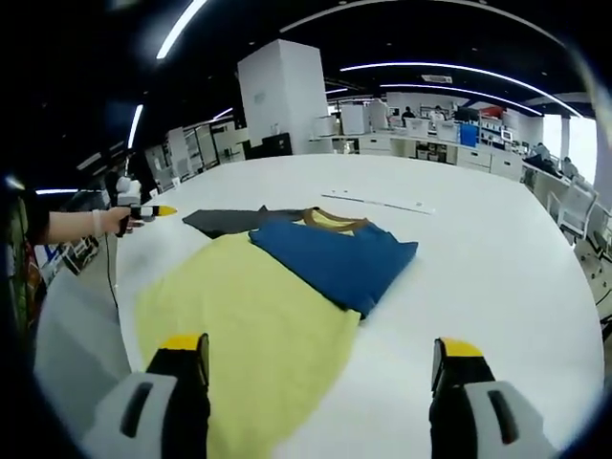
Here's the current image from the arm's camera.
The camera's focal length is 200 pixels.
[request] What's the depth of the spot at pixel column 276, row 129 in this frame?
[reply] About 2.479 m.
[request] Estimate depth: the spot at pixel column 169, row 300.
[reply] 0.256 m from the camera.
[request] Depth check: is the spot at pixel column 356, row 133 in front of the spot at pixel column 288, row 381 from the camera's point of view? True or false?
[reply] false
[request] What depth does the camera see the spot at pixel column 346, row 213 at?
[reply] The spot at pixel column 346, row 213 sits about 0.425 m away.
